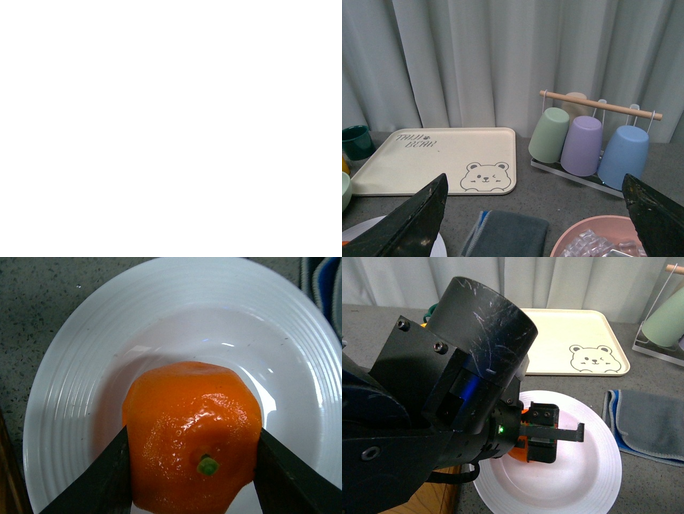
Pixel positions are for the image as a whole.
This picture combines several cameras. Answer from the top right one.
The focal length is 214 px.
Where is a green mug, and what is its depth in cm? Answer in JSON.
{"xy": [356, 140], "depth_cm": 54.0}
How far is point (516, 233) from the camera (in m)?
0.358
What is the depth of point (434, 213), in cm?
8.3
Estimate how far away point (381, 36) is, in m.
0.519
